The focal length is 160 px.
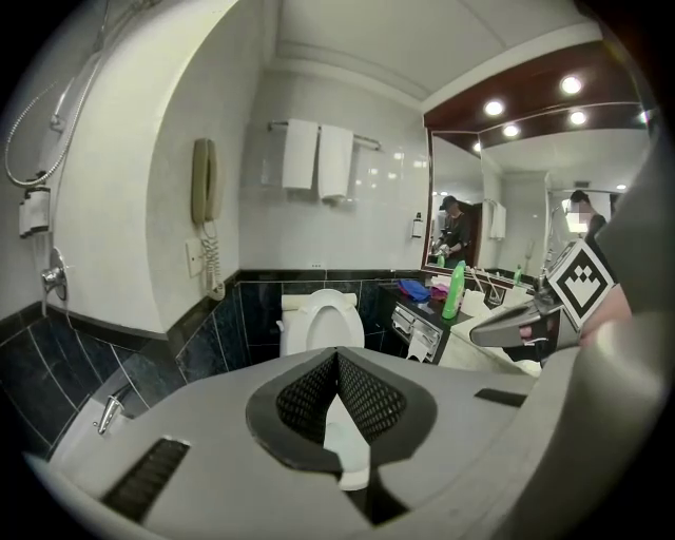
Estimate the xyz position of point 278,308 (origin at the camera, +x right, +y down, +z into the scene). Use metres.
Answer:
(-0.319, 0.222, 0.853)

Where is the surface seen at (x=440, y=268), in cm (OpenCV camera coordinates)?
(73.8, -0.4, 101.3)

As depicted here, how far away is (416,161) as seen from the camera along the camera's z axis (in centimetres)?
90.4

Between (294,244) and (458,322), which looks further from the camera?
(294,244)

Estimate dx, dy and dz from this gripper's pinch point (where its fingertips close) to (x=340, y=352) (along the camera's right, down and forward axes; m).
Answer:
(-0.005, 0.001, -0.013)

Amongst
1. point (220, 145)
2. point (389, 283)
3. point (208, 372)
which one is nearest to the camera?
point (208, 372)

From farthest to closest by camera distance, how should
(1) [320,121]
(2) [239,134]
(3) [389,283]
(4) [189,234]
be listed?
(3) [389,283] > (1) [320,121] > (2) [239,134] > (4) [189,234]

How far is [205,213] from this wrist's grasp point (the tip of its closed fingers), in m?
0.442

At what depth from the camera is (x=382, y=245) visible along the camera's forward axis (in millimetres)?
953

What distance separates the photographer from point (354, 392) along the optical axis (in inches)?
3.14

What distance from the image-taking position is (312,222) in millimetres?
806

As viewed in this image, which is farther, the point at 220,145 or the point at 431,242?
the point at 431,242

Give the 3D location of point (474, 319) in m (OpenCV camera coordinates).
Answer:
(0.600, 0.218, 0.550)

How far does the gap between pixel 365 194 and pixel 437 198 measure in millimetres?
561

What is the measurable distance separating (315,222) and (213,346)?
27.57 inches

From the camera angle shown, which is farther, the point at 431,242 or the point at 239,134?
the point at 431,242

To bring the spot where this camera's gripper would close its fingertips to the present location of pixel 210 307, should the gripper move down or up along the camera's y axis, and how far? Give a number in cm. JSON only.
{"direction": "down", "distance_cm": 7.0}

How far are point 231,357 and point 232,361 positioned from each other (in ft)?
0.068

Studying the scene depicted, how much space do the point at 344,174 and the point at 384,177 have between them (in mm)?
318

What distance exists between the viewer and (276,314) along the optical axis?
33.73 inches

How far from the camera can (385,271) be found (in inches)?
39.27

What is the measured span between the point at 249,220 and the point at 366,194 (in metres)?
0.646

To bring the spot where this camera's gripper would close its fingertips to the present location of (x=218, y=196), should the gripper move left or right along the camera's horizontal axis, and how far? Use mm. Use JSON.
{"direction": "left", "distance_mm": 316}

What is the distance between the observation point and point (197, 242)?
340mm

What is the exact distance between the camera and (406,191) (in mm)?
927

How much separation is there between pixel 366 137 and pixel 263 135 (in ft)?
1.798

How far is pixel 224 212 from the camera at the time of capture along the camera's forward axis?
523mm
